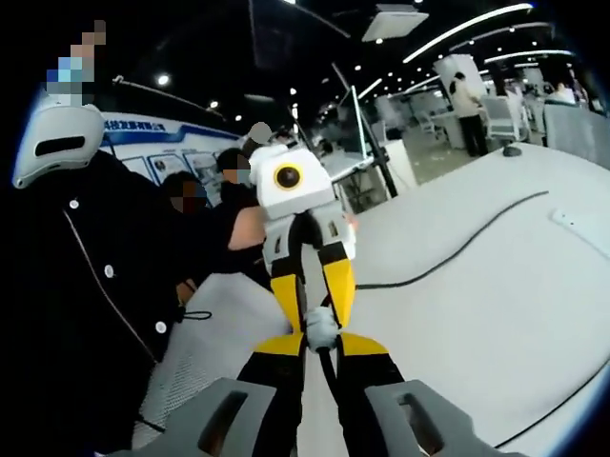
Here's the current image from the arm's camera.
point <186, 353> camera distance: 8 inches.
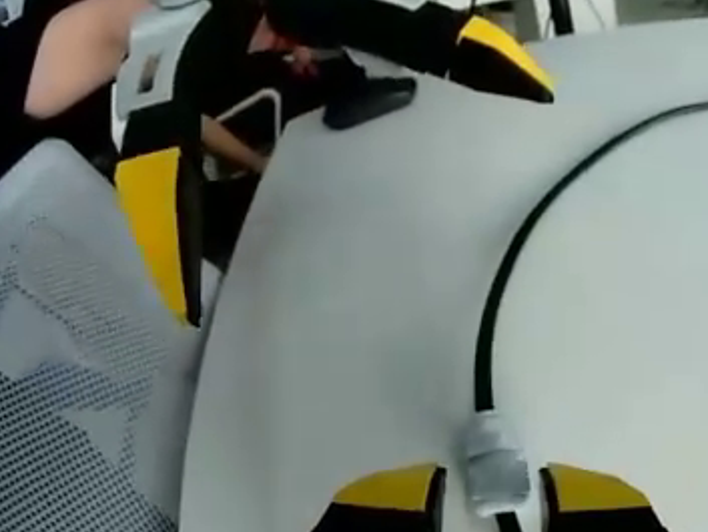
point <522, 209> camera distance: 8 inches.
